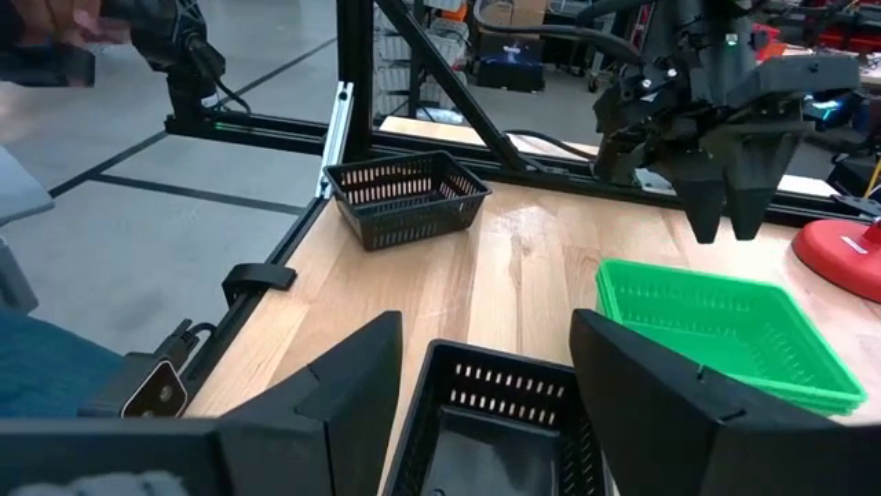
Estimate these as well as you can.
Starting from the green basket at <730, 321>, which way in the image do you go to reach the black basket at <410, 194>: up or down?
Options: up | down
=> up
Seen in this image, does the gripper lie left or right of the green basket at <730, 321>?
Options: left | right
=> left
Along the horizontal axis of the image, is the green basket at <730, 321> left or right of the black basket at <410, 194>?
Options: left | right
=> right
camera-relative depth of the green basket at <730, 321> versus the black basket at <410, 194>: closer or farther?
Options: farther | closer
=> closer
